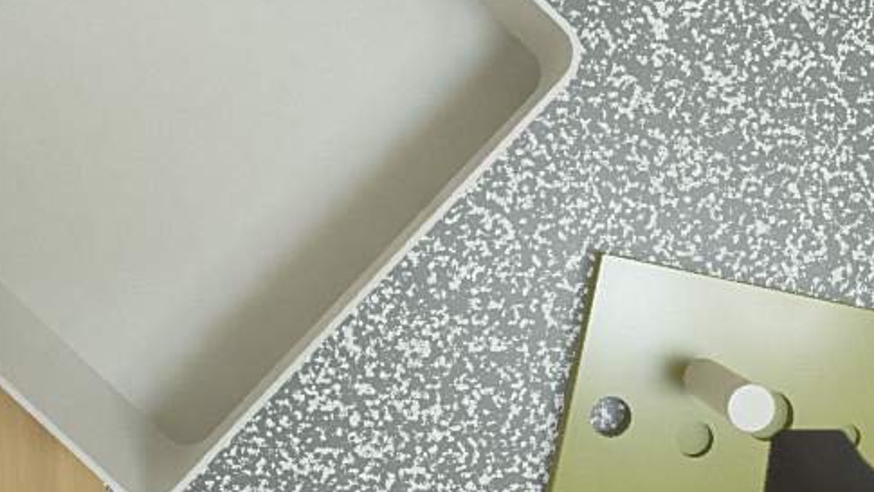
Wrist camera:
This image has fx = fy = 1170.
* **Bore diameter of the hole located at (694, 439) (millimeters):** 13 millimeters
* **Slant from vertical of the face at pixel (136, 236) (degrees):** 90°
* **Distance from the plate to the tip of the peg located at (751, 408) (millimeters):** 53 millimeters
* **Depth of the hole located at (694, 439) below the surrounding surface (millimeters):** 5 millimeters
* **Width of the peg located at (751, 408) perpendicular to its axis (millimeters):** 14 millimeters
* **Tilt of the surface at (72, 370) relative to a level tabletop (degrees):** 90°
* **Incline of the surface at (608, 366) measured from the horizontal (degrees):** 0°
